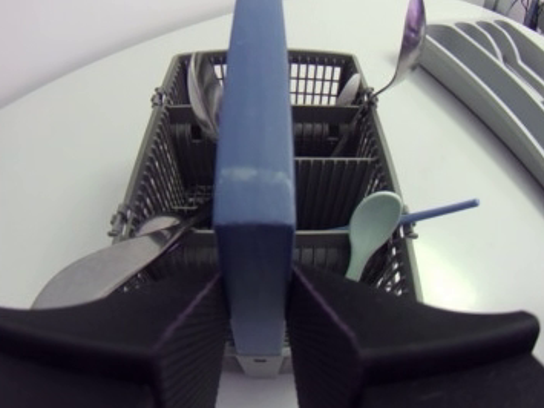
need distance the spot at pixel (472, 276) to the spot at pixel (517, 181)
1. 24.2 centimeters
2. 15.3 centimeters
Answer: 2. 15.3 centimeters
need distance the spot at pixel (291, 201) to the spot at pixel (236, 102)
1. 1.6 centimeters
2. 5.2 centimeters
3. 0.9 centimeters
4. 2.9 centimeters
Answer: 4. 2.9 centimeters
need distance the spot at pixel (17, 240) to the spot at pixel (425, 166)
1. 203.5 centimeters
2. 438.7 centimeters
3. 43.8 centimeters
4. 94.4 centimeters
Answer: 3. 43.8 centimeters
